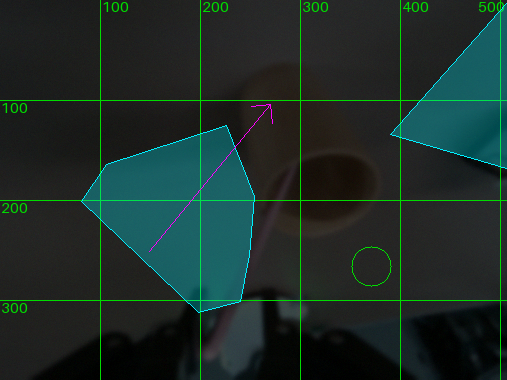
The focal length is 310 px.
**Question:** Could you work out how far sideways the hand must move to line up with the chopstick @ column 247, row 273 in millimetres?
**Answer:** 7 right

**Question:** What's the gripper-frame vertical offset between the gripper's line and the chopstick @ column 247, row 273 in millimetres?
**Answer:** 17 up

